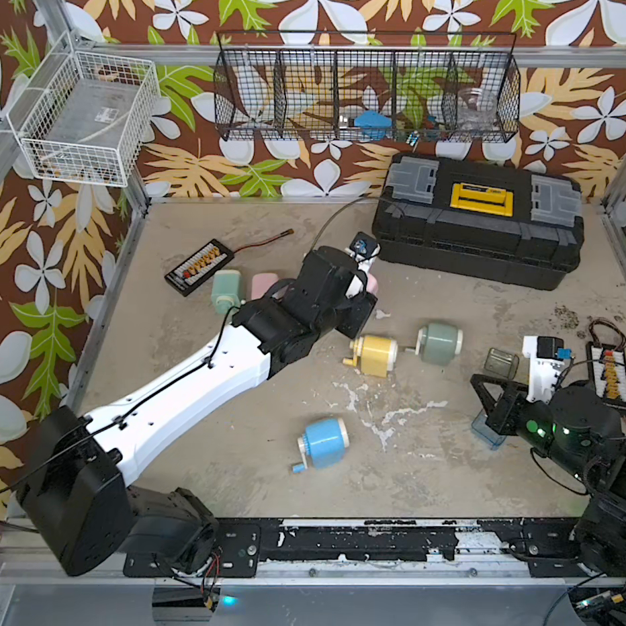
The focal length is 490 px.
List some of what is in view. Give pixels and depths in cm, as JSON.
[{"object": "black wire basket", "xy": [316, 85], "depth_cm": 100.0}, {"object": "black plastic toolbox", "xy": [516, 222], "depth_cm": 94.6}, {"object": "black base rail", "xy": [243, 546], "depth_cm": 75.8}]
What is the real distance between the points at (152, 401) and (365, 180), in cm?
86.6
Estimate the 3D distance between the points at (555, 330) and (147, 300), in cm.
84.6
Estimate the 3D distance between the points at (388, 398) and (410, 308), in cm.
20.3
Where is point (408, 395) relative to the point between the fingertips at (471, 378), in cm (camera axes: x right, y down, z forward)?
-7.9, 7.5, 16.2
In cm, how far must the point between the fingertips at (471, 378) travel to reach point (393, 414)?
20.1
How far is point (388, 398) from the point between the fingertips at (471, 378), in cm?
20.9
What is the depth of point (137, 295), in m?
1.058
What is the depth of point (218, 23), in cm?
91.9
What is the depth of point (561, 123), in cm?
109.5
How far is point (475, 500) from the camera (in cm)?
80.8
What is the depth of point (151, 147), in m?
1.146
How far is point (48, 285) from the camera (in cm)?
88.9
